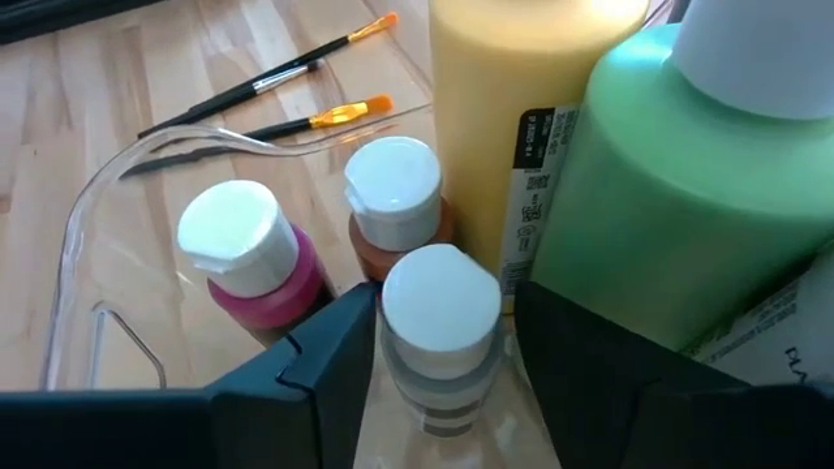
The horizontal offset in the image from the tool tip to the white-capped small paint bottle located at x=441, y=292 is 0.5 cm to the left.
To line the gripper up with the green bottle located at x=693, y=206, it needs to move 3.4 cm to the right.
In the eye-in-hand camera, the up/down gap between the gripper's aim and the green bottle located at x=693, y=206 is 3.6 cm up.
